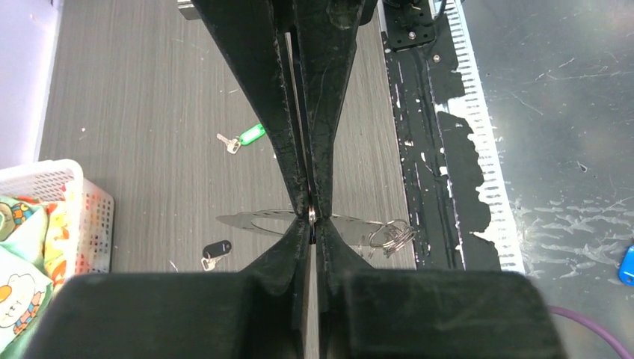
1. Give the 3D distance separating the surface at (404, 137) and the surface at (119, 148). Measure in cm.
About 51.7 cm.
2. Give me the depth of the surface at (287, 96). Measure in cm.
About 9.7 cm.
3. Which is nearest the camera out of the surface at (531, 231) and the surface at (441, 41)?
The surface at (531, 231).
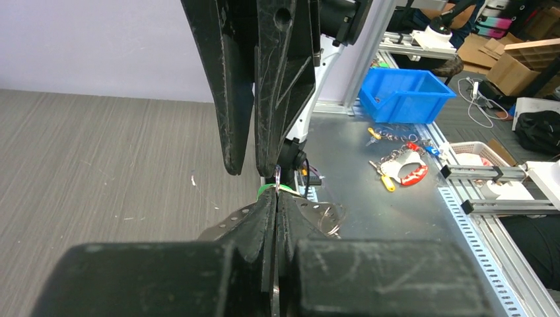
4. Give the 3D distance separating the surface at (30, 56) and the surface at (452, 62). Measure in cm.
About 175.7 cm.
5. Give me the depth of the surface at (107, 127). Measure in cm.
About 70.9 cm.
6. Which is nearest the camera out of the surface at (30, 56) and the surface at (452, 62)?
The surface at (30, 56).
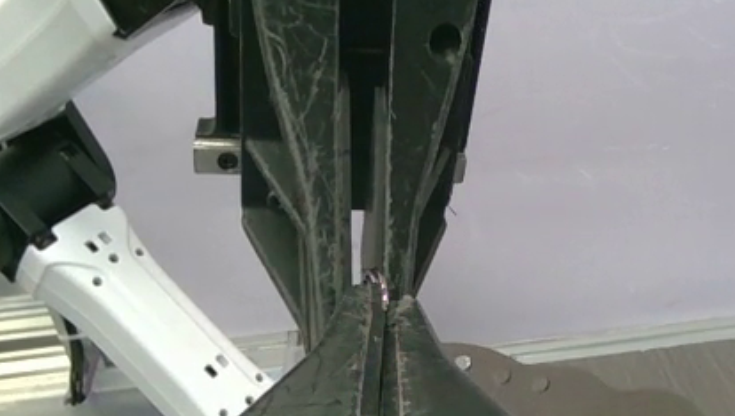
7. Give the 3D distance separating the surface at (597, 68) and the surface at (55, 246). Measure in cm.
About 47.6 cm.
8. Give me the depth of the surface at (55, 246). Measure in cm.
About 45.4 cm.
9. Which is nearest the camera out of the surface at (597, 68) and the surface at (597, 281)?
The surface at (597, 68).
